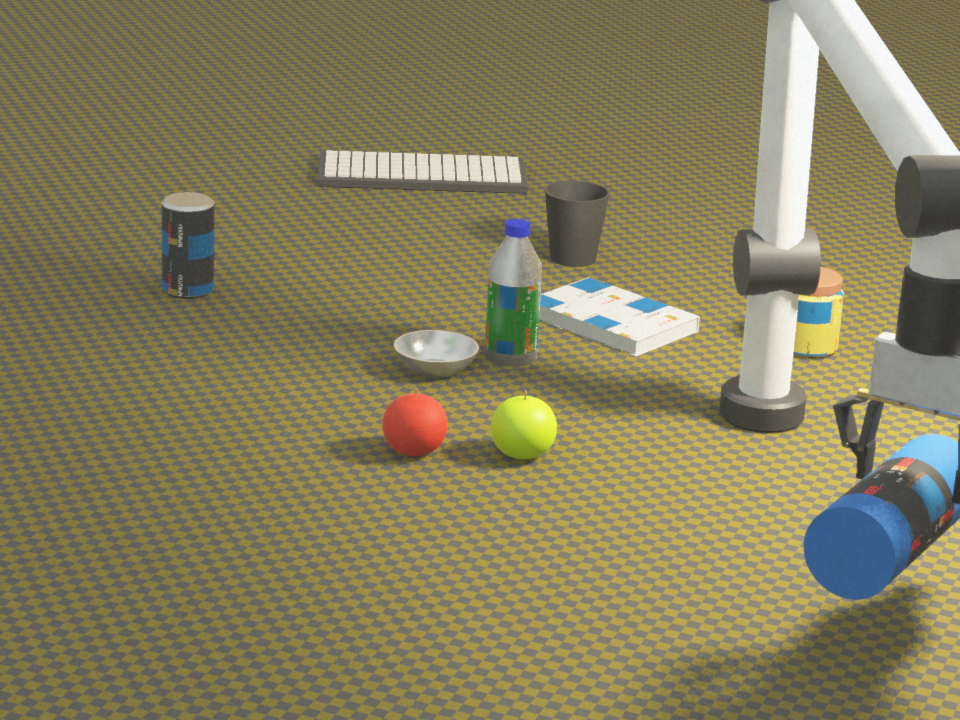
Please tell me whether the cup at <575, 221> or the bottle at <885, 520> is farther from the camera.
The cup.
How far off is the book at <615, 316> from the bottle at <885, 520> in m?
0.91 m.
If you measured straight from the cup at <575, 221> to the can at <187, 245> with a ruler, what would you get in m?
0.52 m.
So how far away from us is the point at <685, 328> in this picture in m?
3.09 m.
